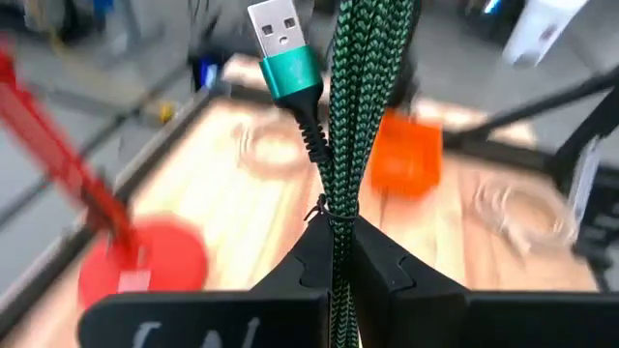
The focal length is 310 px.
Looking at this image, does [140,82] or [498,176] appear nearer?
[498,176]

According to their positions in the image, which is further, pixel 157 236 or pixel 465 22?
pixel 465 22

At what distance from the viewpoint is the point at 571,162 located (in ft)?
1.938

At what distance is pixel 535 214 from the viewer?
1.815 ft

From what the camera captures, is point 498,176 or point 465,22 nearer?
point 498,176

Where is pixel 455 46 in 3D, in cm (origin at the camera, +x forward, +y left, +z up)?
(333.1, -153.3, 139.6)

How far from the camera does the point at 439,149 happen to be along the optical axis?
1.790 feet

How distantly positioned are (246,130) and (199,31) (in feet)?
2.977

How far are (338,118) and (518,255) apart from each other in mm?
535

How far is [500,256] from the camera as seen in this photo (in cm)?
48.6

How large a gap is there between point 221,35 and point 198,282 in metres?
1.179

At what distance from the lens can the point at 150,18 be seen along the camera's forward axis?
3035mm

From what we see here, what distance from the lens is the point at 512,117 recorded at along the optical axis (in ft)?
1.851

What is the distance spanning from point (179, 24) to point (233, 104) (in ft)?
9.589

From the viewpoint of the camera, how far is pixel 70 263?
40.0 centimetres

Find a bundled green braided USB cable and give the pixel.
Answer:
(350, 116)

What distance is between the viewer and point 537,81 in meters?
2.974

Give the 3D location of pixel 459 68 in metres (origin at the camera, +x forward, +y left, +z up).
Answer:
(2.988, -1.420, 1.047)
